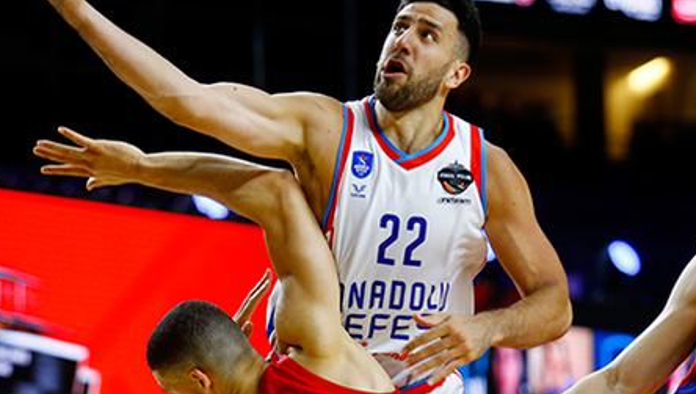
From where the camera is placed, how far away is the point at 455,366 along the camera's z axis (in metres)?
8.77

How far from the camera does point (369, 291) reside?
9410mm

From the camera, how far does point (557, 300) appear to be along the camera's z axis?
32.1 feet

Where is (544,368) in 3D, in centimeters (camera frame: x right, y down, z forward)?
(135, 117, 2075)

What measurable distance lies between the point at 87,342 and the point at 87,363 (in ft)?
0.40

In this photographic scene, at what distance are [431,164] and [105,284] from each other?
8.96 meters

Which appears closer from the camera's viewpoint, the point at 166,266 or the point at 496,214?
the point at 496,214

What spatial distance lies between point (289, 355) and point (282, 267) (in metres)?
0.24

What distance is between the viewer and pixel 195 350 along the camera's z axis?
761 cm

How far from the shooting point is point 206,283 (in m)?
19.1

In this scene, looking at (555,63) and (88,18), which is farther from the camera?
(555,63)

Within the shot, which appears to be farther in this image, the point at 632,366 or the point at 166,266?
the point at 166,266

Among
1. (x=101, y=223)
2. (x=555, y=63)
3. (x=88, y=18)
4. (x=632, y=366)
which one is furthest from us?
(x=555, y=63)

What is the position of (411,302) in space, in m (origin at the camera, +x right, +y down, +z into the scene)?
(0.20, 0.33, 9.49)

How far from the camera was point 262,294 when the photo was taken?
30.8 ft

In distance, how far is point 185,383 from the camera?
303 inches

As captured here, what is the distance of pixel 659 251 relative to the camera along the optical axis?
99.9 ft

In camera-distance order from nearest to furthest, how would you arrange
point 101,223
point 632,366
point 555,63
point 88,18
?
point 88,18 → point 632,366 → point 101,223 → point 555,63

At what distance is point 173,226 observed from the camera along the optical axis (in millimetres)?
19180

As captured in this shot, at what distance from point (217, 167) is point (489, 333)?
0.94m

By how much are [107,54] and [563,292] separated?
2.37m

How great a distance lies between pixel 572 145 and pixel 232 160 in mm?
25914

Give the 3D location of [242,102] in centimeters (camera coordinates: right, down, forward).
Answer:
(-31, -28, 888)
